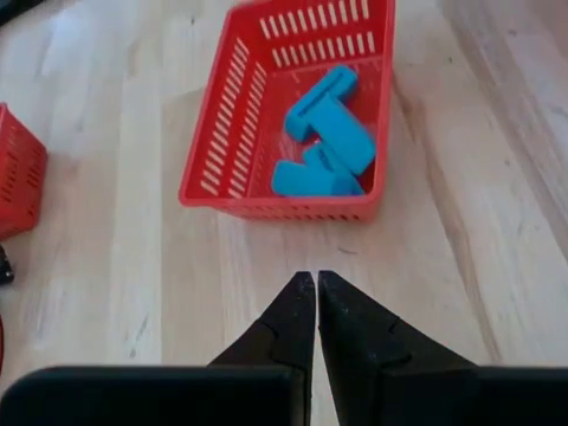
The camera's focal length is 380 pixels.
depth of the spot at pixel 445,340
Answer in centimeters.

The depth is 19.2 centimeters.

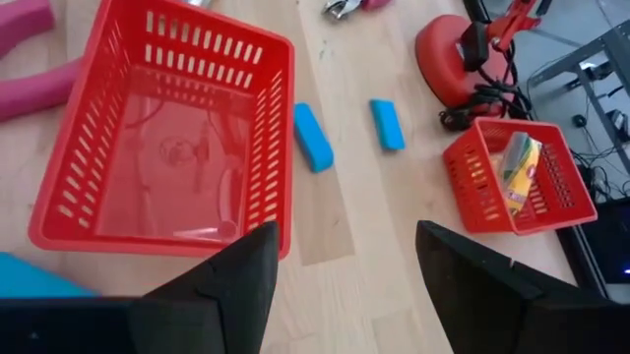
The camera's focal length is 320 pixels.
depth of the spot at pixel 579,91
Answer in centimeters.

The depth is 264.7 centimeters.

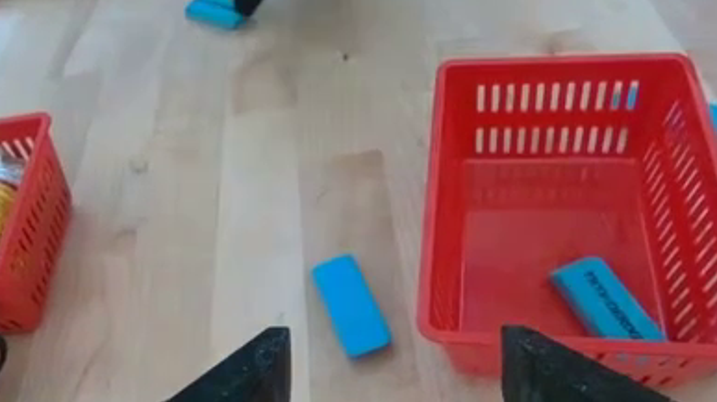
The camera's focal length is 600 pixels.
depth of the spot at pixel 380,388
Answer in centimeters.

The depth is 25.4 centimeters.

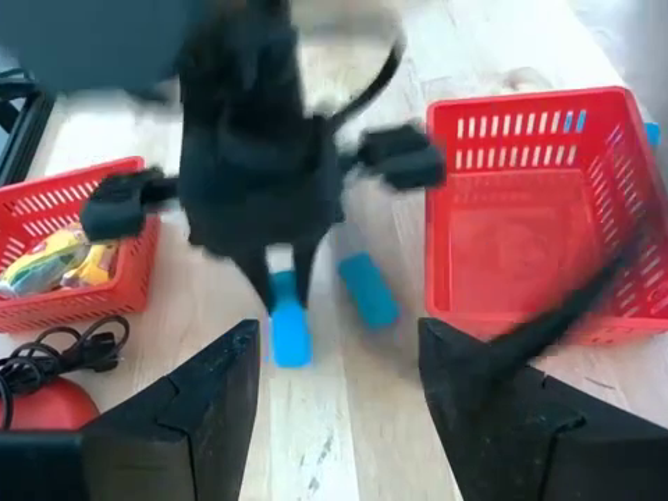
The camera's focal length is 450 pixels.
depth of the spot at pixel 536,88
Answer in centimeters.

The depth is 37.1 centimeters.

